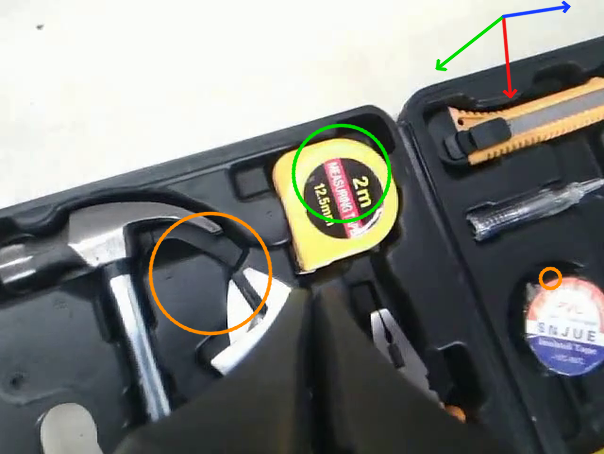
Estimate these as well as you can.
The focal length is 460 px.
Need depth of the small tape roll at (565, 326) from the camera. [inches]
9.6 inches or so.
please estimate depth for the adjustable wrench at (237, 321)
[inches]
The camera is 8.6 inches from the adjustable wrench at (237, 321).
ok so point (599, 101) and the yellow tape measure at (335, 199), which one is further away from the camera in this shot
I think point (599, 101).
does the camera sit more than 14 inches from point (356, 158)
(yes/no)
No.
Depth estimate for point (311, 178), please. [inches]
9.1 inches from the camera.
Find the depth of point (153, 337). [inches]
Roughly 8.4 inches from the viewpoint.
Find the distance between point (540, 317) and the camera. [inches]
Around 9.5 inches.
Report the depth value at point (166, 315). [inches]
Point (166, 315) sits about 8.5 inches away.
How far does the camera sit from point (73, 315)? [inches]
Point (73, 315) sits about 8.1 inches away.
